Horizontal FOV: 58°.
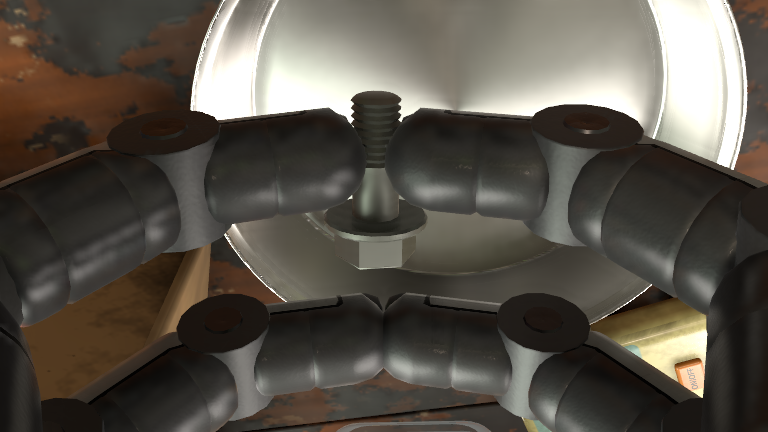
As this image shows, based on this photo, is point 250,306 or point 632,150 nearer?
point 632,150

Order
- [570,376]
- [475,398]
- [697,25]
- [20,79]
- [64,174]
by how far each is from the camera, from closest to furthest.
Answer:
[64,174] → [570,376] → [697,25] → [20,79] → [475,398]

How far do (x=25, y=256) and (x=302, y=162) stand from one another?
3.8cm

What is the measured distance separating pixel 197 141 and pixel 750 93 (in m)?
0.194

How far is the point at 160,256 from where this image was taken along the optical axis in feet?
0.761

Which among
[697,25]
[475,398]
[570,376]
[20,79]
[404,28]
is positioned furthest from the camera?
[475,398]

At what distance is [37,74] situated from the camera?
0.227 meters

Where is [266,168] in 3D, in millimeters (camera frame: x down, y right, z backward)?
(-7, -17, -101)

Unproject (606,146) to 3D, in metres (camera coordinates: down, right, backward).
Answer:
(-0.009, 0.030, -0.095)

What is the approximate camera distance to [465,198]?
10.3 centimetres

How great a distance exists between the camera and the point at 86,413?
0.103 meters

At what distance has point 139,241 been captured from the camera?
0.093 m

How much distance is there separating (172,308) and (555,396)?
138 mm

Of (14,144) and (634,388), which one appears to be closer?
(634,388)

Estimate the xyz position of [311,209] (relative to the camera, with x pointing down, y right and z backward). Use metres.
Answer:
(-0.001, -0.011, -0.107)

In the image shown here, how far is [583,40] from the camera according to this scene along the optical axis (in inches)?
8.06

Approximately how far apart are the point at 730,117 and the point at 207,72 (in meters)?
0.140

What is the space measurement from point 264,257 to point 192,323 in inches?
3.83

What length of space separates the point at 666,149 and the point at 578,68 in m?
0.123

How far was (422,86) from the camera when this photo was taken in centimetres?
21.4

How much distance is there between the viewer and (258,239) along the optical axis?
0.715ft

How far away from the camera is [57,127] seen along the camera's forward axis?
238 mm

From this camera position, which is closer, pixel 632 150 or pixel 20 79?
pixel 632 150
